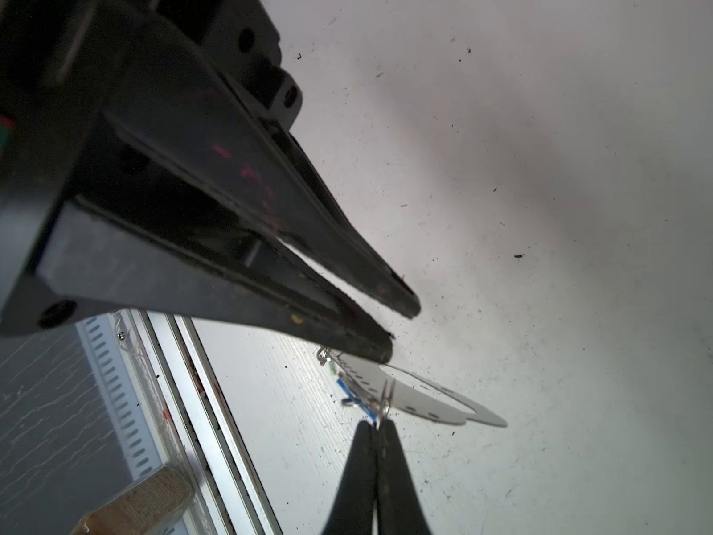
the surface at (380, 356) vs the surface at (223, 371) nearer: The surface at (380, 356)
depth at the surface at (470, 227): 32.8cm
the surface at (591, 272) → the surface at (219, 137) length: 36.2cm
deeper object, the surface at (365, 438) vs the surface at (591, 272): The surface at (591, 272)
